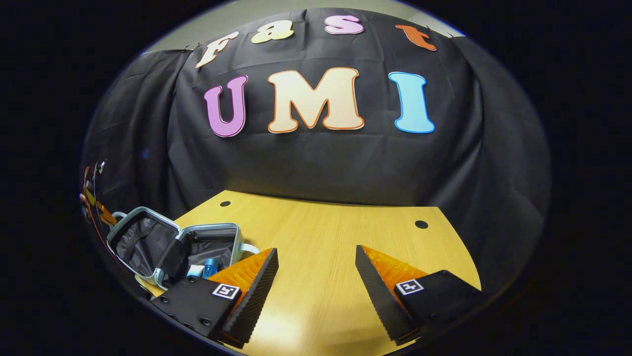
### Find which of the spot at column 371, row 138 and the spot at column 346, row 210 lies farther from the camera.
the spot at column 346, row 210

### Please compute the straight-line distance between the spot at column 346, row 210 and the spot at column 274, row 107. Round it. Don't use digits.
fifty-four centimetres

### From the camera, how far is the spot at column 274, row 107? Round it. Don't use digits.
fifty-two centimetres

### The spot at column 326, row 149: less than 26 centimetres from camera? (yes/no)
no

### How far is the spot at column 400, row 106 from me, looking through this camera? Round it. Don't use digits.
forty-five centimetres

